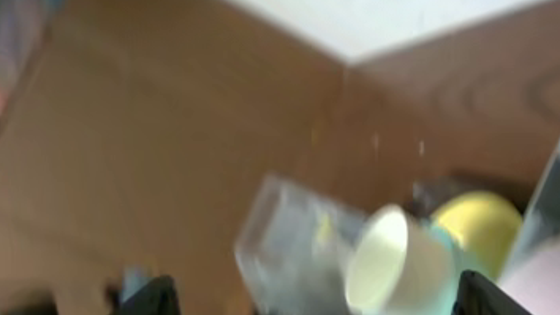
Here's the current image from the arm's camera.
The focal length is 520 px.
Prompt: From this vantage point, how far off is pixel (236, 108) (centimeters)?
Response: I'd say 112.9cm.

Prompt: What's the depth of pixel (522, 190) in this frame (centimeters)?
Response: Depth: 38.7cm.

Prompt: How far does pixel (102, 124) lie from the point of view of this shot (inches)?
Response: Roughly 42.9in from the viewpoint.

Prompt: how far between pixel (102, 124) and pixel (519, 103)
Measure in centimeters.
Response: Straight line: 87.3cm.

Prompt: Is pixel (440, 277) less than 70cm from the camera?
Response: yes

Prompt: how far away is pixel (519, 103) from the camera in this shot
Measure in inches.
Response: Looks like 17.3in.

